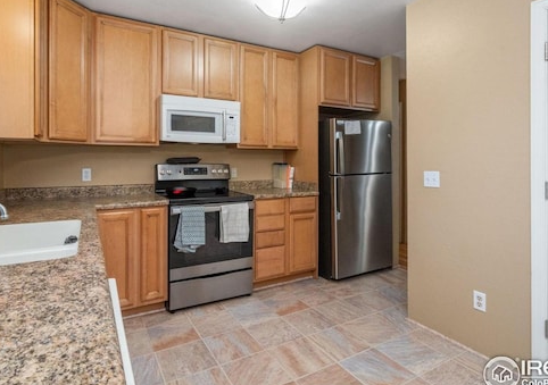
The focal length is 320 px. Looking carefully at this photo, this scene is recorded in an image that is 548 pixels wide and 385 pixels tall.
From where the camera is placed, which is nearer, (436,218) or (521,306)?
(521,306)

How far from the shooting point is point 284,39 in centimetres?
302

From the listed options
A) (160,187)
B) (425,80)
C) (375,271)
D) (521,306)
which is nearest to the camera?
(521,306)

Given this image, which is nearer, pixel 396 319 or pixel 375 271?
pixel 396 319

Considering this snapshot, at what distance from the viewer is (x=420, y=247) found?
241 centimetres

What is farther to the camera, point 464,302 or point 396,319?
point 396,319

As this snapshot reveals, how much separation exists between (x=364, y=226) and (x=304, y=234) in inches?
24.8

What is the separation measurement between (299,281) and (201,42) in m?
2.50

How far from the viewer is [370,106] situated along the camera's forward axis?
3.61 meters

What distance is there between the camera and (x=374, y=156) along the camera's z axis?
132 inches

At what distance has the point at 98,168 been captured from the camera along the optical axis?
2.81 metres

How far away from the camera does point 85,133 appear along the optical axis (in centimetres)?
240

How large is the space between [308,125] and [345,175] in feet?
2.13

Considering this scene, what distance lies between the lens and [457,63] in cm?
207

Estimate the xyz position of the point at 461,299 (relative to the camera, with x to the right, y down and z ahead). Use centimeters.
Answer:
(120, 68, 218)

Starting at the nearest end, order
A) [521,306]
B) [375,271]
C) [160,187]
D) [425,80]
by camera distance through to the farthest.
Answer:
[521,306], [425,80], [160,187], [375,271]

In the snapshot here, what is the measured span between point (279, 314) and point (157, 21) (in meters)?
2.62

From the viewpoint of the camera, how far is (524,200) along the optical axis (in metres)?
1.84

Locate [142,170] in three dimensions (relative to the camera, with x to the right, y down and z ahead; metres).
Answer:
(-1.25, -0.21, 3.00)

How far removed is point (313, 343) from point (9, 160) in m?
2.67

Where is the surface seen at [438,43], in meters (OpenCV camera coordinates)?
(1.11, -1.02, 2.18)

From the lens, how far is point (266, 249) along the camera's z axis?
3.08 metres

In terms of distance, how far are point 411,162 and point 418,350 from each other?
1.24m
